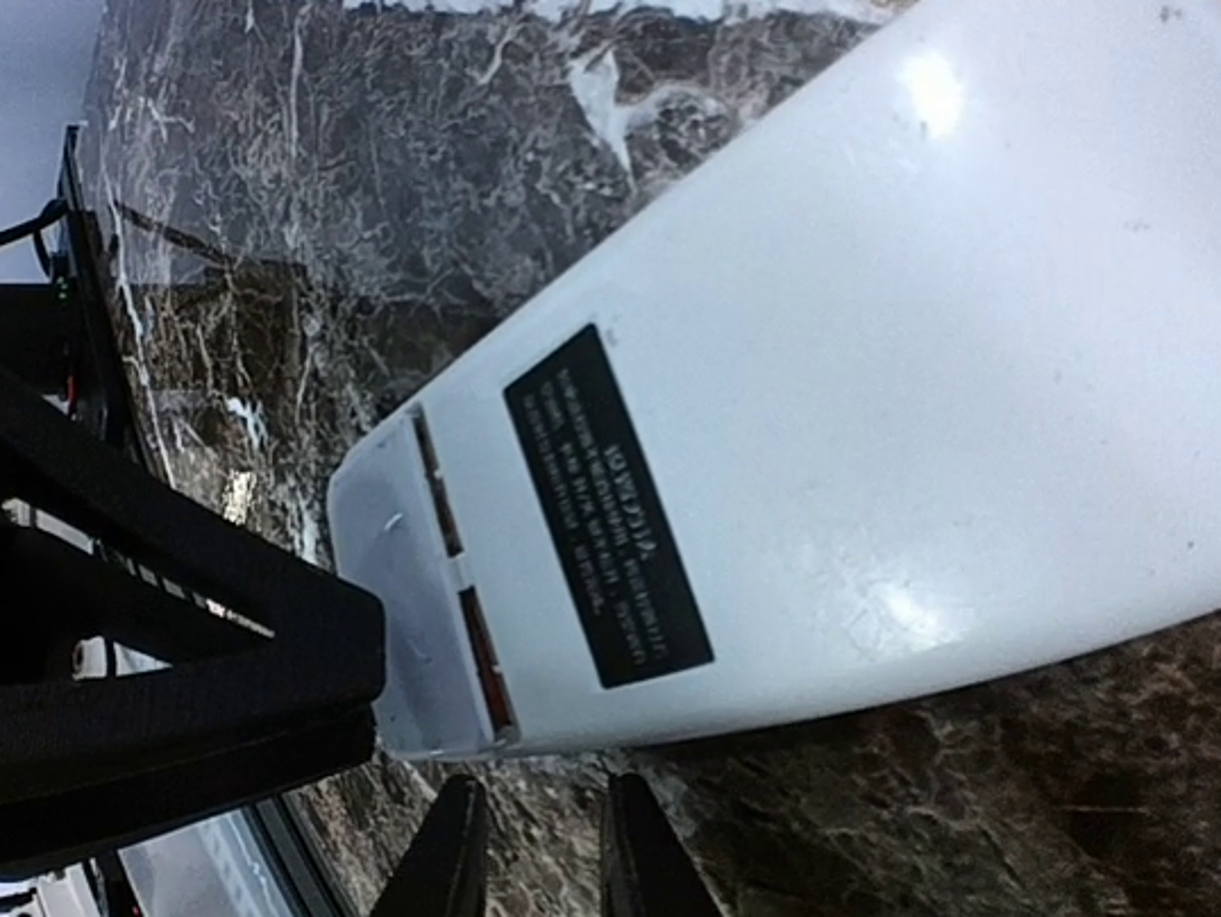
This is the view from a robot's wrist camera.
<question>The black printed label — real length?</question>
<answer>3.6 cm.</answer>
